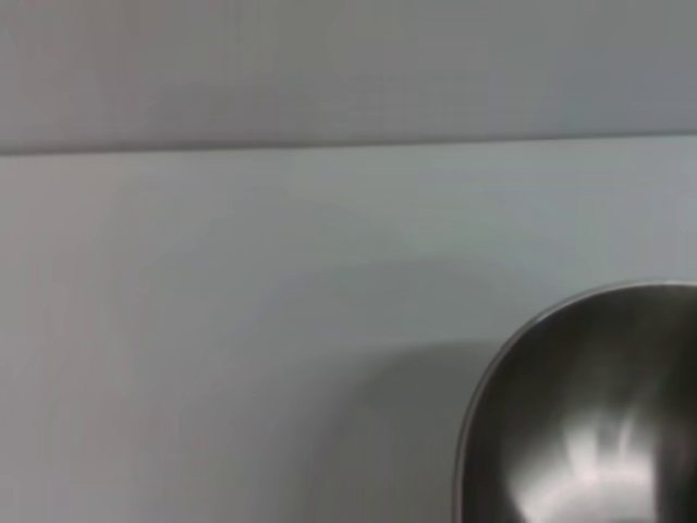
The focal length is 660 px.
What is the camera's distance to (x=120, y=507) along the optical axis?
32.7cm

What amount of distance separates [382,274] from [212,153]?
0.162 metres

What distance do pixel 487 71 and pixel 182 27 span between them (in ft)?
0.658

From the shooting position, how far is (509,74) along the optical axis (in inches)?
17.89

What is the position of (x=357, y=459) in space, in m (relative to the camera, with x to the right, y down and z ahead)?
(0.009, 0.102, 0.348)

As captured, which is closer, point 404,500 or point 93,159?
point 404,500

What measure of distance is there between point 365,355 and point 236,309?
84mm

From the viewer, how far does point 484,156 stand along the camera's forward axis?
19.68 inches

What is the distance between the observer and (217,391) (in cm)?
36.9

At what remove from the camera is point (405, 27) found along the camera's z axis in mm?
421

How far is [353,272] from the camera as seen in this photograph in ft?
1.403

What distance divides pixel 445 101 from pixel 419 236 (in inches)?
3.94

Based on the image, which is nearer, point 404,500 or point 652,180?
point 404,500

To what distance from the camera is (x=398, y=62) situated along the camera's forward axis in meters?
0.440

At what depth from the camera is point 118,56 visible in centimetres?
42.3

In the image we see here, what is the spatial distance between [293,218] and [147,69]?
0.134m

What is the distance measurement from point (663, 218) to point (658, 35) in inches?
4.81

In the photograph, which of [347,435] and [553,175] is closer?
[347,435]

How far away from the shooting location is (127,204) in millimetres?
456

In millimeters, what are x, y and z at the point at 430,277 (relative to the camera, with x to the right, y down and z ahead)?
(58, 8, 427)

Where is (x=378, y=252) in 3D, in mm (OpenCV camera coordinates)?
(25, -8, 439)
